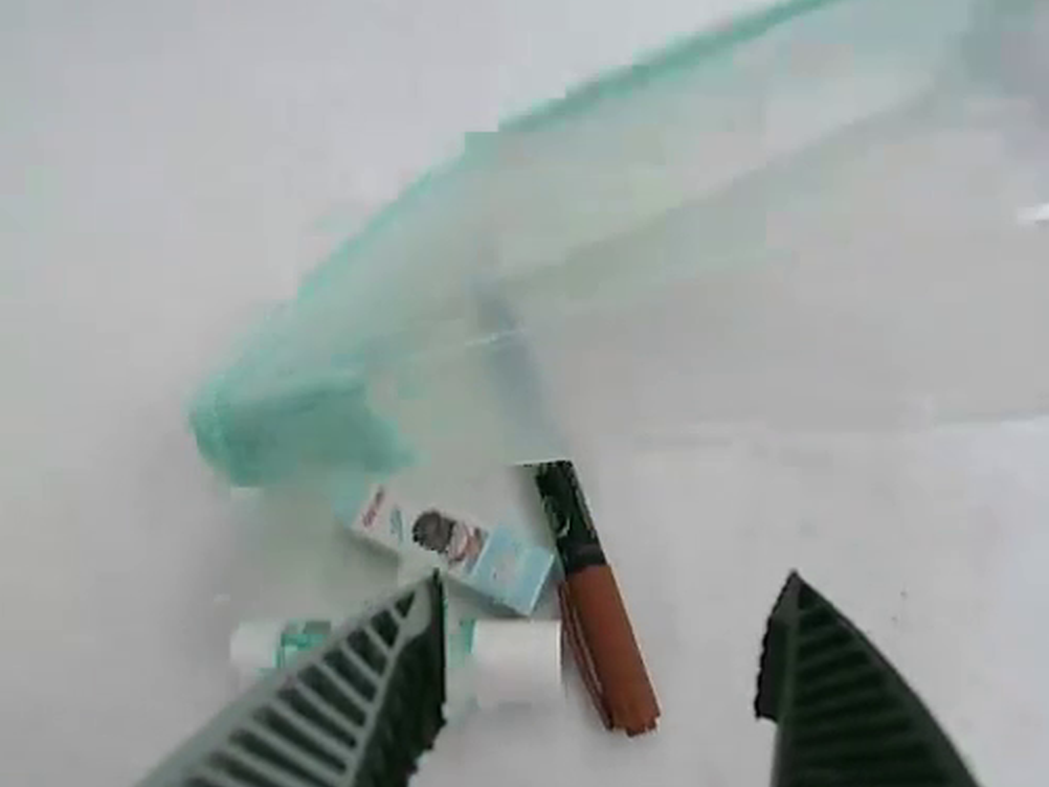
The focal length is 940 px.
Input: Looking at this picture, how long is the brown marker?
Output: 70 millimetres
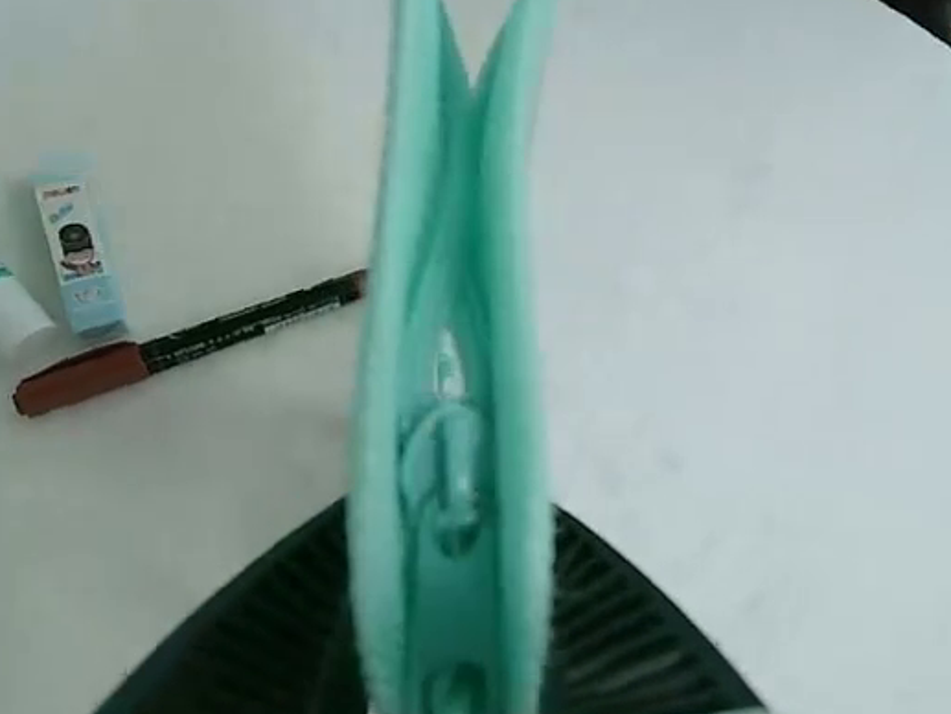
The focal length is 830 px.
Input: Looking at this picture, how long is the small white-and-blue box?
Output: 55 millimetres
